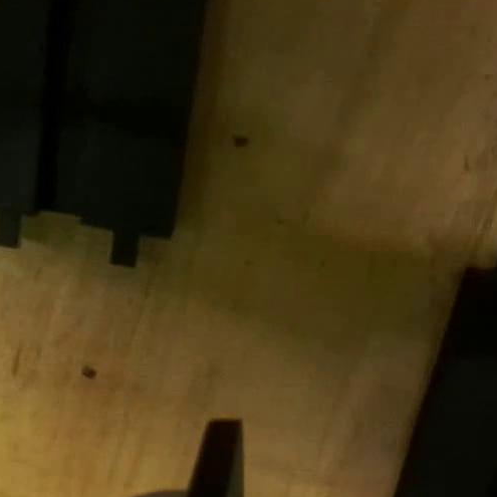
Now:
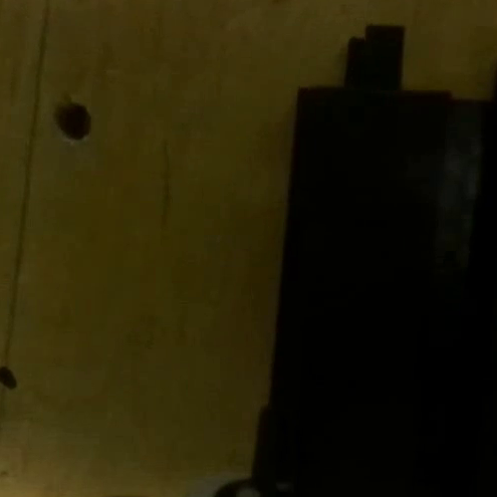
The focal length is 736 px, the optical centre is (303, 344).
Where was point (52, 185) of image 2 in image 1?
out of view
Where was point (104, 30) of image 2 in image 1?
out of view
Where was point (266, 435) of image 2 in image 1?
on the gripper
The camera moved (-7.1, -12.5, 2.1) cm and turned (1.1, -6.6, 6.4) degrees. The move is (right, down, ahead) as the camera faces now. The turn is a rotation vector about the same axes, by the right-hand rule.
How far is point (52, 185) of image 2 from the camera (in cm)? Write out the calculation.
Match in image 1: out of view, so can't triangulate
Estimated depth ~ 18.3 cm
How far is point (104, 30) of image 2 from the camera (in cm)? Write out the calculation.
Match in image 1: out of view, so can't triangulate
Estimated depth ~ 17.2 cm
